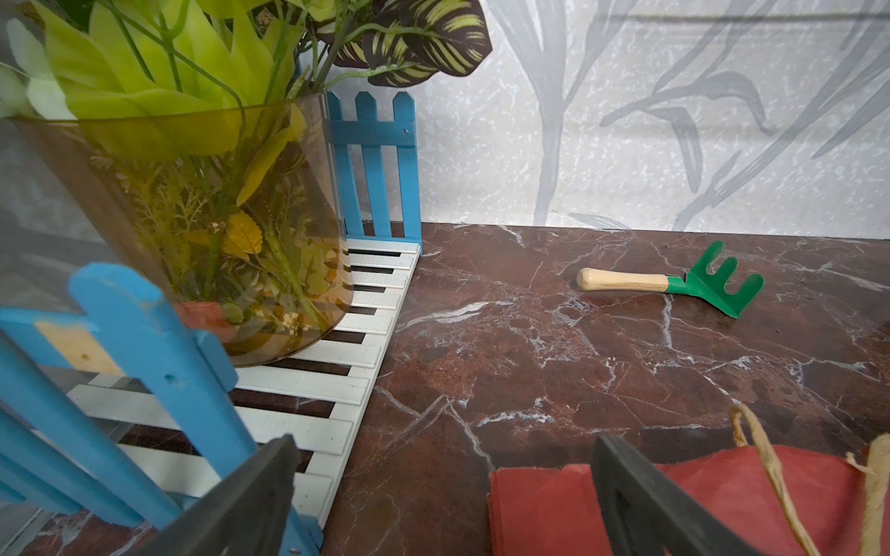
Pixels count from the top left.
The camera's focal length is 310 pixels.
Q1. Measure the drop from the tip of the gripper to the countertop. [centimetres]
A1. The drop is 11.4 cm.

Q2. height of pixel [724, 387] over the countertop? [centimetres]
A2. It's 0.0 cm up.

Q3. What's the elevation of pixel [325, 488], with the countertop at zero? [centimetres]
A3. It's 1.8 cm up.

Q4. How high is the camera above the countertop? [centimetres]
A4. It's 21.0 cm up.

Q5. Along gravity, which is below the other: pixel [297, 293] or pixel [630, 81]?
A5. Pixel [297, 293] is lower.

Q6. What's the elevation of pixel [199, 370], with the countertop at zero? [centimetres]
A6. It's 14.0 cm up.

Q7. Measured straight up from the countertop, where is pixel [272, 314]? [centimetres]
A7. It's 4.3 cm up.

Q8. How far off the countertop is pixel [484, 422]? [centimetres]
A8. Its height is 0.0 cm.

